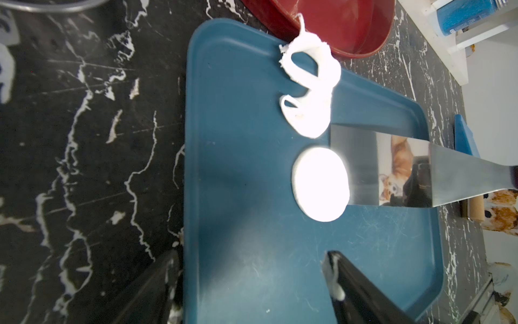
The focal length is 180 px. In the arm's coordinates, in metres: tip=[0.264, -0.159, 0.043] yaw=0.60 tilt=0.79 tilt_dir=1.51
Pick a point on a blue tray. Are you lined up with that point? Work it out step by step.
Blue tray: at (256, 246)
Where the gripper would land if it went straight down: (228, 243)
Error right in the picture ~ 0.021 m
Error up in the picture ~ -0.006 m
Picture right, in the arm's axes = (cos(yaw), sin(yaw)) = (cos(0.60), sin(0.60)) = (0.825, 0.565)
Picture up, in the arm's axes = (-sin(yaw), cos(yaw)) = (-0.565, 0.825)
Move = error right * picture right + error up * picture up = 0.021 * (0.825, 0.565) + (-0.006) * (-0.565, 0.825) = (0.021, 0.007) m
Target = tip + move = (0.264, -0.159) + (0.021, 0.007) = (0.285, -0.152) m
Distance to move = sqrt(0.021**2 + 0.007**2) = 0.022 m
Lined up (within 0.02 m)? 0.022 >= 0.02, so no
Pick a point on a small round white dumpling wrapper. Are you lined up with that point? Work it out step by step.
Small round white dumpling wrapper: at (319, 173)
Where the gripper would land if it went straight down: (228, 243)
Error right in the picture ~ 0.084 m
Error up in the picture ~ 0.045 m
Picture right, in the arm's axes = (cos(yaw), sin(yaw)) = (cos(0.60), sin(0.60)) = (0.825, 0.565)
Picture up, in the arm's axes = (-sin(yaw), cos(yaw)) = (-0.565, 0.825)
Move = error right * picture right + error up * picture up = 0.084 * (0.825, 0.565) + 0.045 * (-0.565, 0.825) = (0.044, 0.085) m
Target = tip + move = (0.264, -0.159) + (0.044, 0.085) = (0.308, -0.074) m
Distance to move = sqrt(0.044**2 + 0.085**2) = 0.096 m
Lined up (within 0.02 m)? 0.096 >= 0.02, so no
